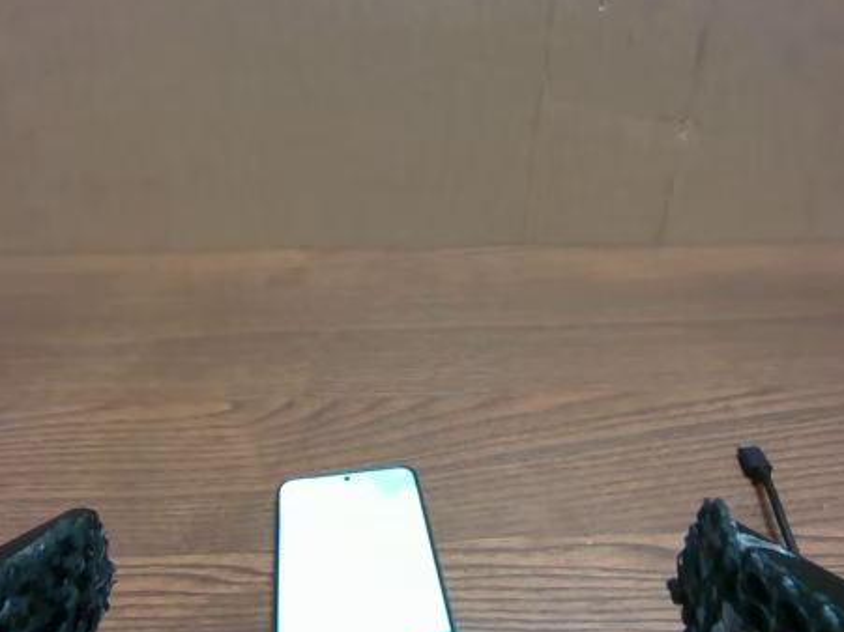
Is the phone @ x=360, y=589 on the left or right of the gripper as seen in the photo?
Pretty sure it's left.
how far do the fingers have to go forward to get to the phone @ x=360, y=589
Estimated 4.7 inches.
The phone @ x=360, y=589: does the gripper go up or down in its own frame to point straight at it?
The gripper should go down.
